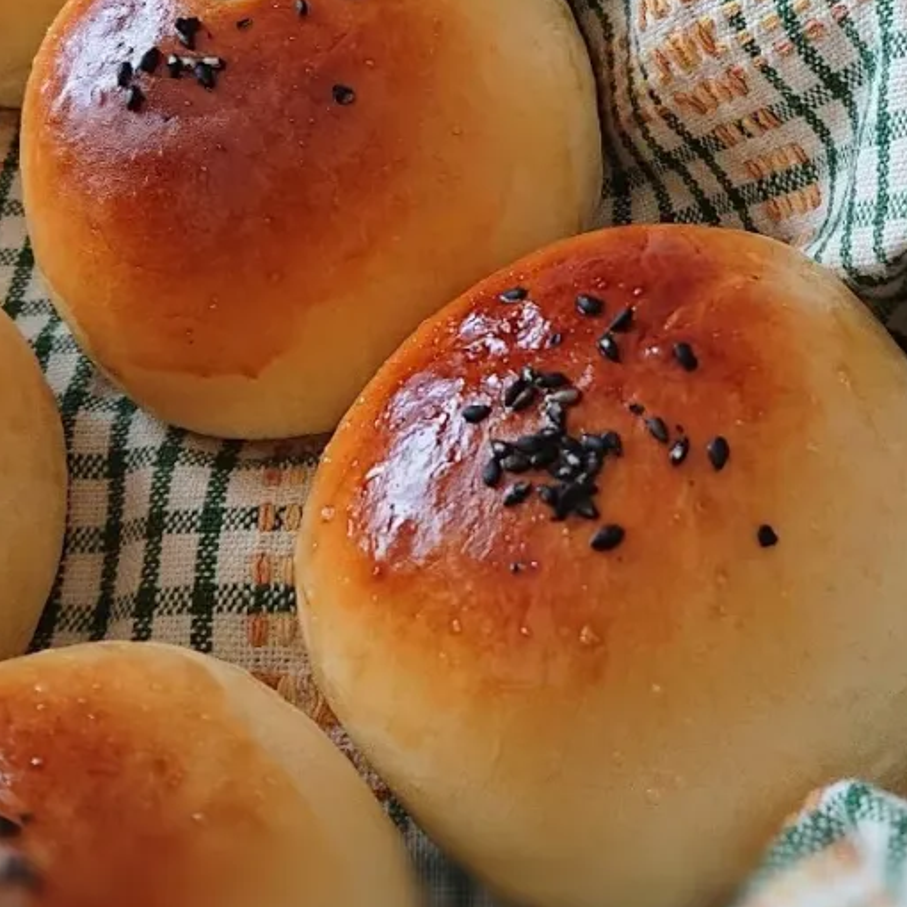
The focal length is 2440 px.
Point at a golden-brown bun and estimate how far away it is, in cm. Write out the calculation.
Pixel: (658, 594)
Edge pixels: (440, 840), (856, 301)
Span in pixels = √((856 − 440)² + (840 − 301)²) = 681 px
True span ≈ 8.0 cm
Distance from the camera = focal length × true span / span in pixels = 2440 × 8.0 / 681 = 28.7 cm
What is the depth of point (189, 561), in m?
0.32
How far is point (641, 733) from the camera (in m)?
0.28
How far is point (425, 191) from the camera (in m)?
0.32
